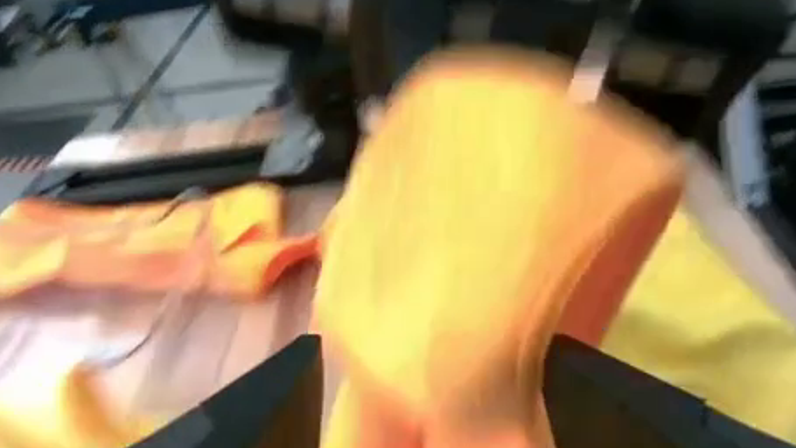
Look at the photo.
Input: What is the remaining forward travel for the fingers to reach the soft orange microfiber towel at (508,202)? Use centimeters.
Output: 0.8 centimeters.
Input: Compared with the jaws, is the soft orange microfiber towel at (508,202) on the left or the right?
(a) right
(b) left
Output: a
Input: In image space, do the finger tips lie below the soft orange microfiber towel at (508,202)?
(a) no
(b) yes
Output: b
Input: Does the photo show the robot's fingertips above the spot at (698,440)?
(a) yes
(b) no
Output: a
